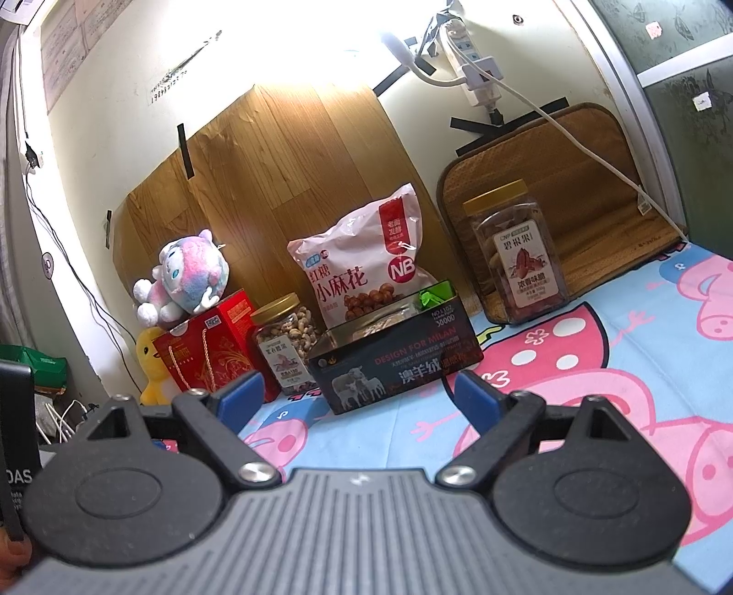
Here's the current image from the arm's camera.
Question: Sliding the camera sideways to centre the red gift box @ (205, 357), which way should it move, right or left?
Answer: left

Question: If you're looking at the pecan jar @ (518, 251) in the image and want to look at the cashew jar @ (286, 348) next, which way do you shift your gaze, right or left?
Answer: left

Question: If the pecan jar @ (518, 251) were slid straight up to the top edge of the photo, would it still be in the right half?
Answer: yes

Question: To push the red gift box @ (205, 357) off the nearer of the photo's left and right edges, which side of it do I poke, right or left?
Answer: right

